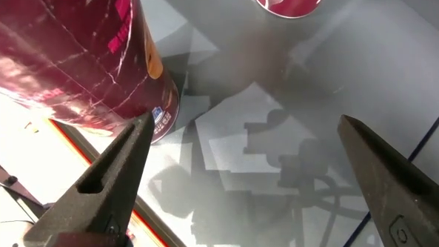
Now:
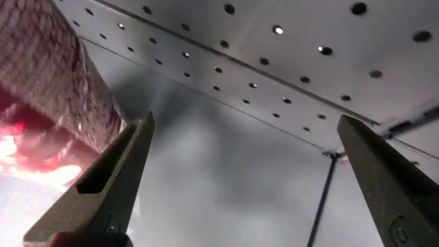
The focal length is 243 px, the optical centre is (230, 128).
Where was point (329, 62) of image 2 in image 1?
out of view
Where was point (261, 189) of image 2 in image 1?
[393, 65]
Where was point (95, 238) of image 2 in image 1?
on the gripper
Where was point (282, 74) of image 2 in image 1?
out of view
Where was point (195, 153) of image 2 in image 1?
[345, 20]
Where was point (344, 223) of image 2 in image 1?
out of view
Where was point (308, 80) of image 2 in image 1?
out of view
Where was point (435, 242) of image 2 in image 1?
on the gripper
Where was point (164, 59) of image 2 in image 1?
out of view
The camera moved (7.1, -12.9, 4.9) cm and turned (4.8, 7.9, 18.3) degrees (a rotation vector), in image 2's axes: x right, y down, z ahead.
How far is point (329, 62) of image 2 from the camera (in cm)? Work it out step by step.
In image 1: out of view, so can't triangulate
Depth by eye ≈ 13.3 cm
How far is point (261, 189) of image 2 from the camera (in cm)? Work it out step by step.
In image 1: (393, 65)
Lens distortion: small
With the camera's turn undone = (393, 65) rotated by (-4.8, -7.9, -18.3) degrees = (324, 51)
Parallax in y = 51 - 189 = -138 px
Pixels from centre = 51 - 128 = -77 px
Depth = (focal length * move down - pixels from centre * move ahead) / parallax = (243 * (-12.9) - (-77) * 4.9) / (-138) = (-3134.7 - (-377.3)) / (-138) = -2757.4 / (-138) = 20.0 cm
